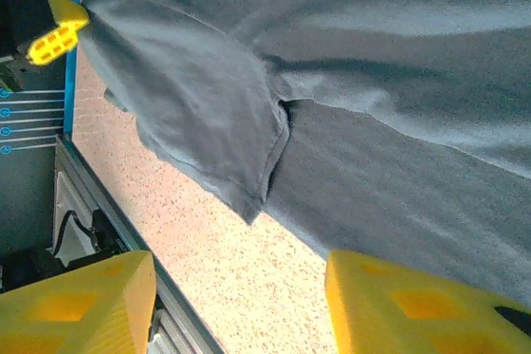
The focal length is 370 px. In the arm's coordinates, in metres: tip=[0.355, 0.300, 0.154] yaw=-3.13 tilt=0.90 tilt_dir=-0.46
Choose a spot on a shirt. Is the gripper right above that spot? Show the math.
Shirt: pixel (356, 23)
Going straight down, the gripper lands at: (446, 180)
Gap right in the picture ≈ -0.050 m
Gap up in the picture ≈ 0.085 m
Picture right, in the arm's axes = (cos(yaw), sin(yaw)) = (cos(-3.13), sin(-3.13)) = (-1.000, -0.012)
Picture up, in the arm's axes = (-sin(yaw), cos(yaw)) = (0.012, -1.000)
Move = gap right × picture right + gap up × picture up = -0.050 × (-1.000, -0.012) + 0.085 × (0.012, -1.000) = (0.051, -0.084) m
Target = tip + move = (0.355, 0.300) + (0.051, -0.084) = (0.406, 0.216) m
Length of the move = √(0.051² + (-0.084)²) = 0.098 m
Lined up (within 0.02 m)? 0.098 ≥ 0.02, so no
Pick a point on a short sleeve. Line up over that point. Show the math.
Short sleeve: pixel (214, 127)
Going straight down, the gripper lands at: (446, 180)
Gap right in the picture ≈ -0.181 m
Gap up in the picture ≈ 0.017 m
Picture right, in the arm's axes = (cos(yaw), sin(yaw)) = (cos(-3.13), sin(-3.13)) = (-1.000, -0.012)
Picture up, in the arm's axes = (-sin(yaw), cos(yaw)) = (0.012, -1.000)
Move = gap right × picture right + gap up × picture up = -0.181 × (-1.000, -0.012) + 0.017 × (0.012, -1.000) = (0.181, -0.015) m
Target = tip + move = (0.355, 0.300) + (0.181, -0.015) = (0.536, 0.285) m
Length of the move = √(0.181² + (-0.015)²) = 0.182 m
Lined up already (within 0.02 m)? 0.182 ≥ 0.02, so no
